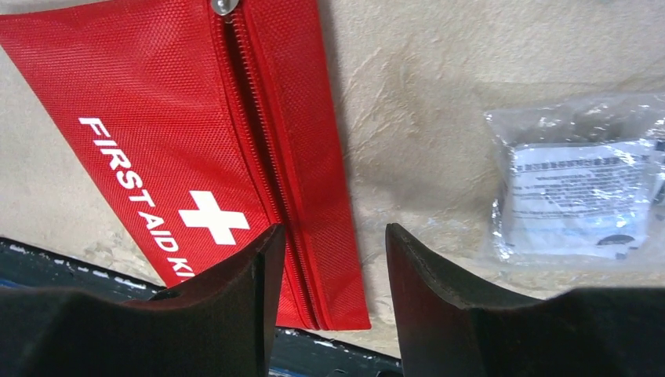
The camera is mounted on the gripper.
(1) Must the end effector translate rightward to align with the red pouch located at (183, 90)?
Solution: No
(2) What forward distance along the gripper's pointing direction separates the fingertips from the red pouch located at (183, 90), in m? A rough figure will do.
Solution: 0.03 meters forward.
